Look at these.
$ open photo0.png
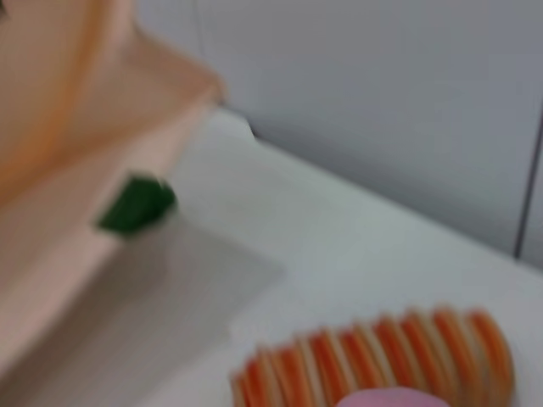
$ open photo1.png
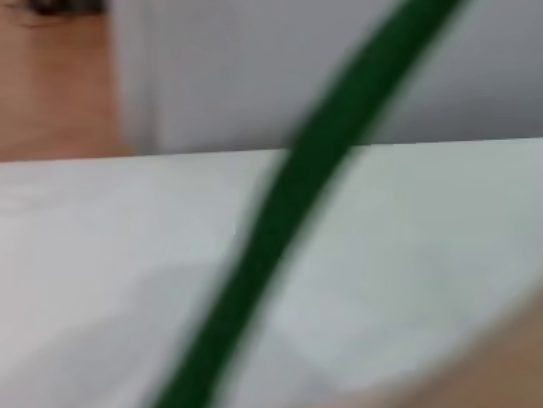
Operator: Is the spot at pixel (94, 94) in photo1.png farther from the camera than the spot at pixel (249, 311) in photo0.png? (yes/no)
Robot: Yes.
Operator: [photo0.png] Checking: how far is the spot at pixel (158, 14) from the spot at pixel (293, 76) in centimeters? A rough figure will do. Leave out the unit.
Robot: 23
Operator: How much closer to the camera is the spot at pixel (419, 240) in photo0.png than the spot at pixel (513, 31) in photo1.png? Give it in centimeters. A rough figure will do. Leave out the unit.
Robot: 32
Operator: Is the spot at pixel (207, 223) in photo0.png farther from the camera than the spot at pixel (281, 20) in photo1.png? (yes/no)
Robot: No.
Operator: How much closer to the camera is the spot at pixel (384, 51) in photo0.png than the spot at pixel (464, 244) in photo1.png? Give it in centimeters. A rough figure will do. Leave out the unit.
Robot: 18
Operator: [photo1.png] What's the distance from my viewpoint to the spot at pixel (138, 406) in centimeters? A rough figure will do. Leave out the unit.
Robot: 45
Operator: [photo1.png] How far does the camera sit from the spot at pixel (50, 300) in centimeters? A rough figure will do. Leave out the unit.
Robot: 54
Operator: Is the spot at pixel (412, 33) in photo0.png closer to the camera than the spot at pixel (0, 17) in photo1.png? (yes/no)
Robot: Yes.
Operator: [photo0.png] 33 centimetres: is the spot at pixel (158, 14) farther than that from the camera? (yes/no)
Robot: Yes.
